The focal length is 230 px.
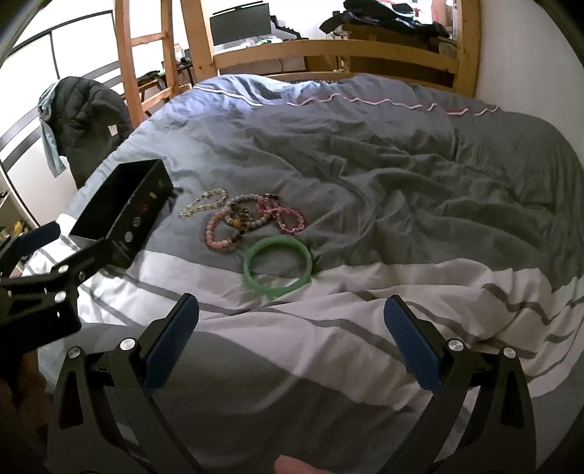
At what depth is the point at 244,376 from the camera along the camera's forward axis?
5.18 inches

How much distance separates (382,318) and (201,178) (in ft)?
1.097

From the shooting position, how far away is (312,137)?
347 mm

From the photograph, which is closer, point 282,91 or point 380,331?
point 380,331

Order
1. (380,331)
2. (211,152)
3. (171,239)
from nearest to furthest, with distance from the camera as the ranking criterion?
1. (380,331)
2. (171,239)
3. (211,152)

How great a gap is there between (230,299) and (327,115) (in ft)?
1.307

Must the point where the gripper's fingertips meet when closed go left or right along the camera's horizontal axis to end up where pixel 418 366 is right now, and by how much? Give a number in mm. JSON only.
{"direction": "right", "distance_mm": 48}

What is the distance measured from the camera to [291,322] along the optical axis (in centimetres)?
16.9

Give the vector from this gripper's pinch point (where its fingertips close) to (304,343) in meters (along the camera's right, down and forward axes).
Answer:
(0.008, 0.041, 0.020)

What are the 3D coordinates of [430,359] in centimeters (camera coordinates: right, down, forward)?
(4.9, 4.4, 6.0)

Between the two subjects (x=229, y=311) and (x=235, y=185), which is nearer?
(x=229, y=311)

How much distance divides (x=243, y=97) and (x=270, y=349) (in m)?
0.622

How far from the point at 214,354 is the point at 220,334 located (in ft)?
0.076

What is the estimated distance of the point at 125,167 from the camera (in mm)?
323

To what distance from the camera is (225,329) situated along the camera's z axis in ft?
0.570

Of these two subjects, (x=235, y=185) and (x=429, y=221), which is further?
(x=235, y=185)

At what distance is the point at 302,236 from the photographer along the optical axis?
265 mm

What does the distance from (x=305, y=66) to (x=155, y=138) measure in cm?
145.8

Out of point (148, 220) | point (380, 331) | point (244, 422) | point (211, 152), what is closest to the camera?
point (244, 422)

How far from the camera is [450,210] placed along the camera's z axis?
24.7 cm

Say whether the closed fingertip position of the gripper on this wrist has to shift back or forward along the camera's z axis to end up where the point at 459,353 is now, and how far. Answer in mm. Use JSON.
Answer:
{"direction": "back", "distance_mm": 75}

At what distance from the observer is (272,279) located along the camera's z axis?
23.6 centimetres

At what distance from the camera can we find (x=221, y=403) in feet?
0.387

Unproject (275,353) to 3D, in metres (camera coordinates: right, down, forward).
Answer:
(-0.012, 0.084, 0.145)

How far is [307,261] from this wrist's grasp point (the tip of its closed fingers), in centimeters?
11.4

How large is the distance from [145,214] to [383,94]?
0.598m

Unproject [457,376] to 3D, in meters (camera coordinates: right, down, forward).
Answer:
(0.051, 0.044, 0.046)
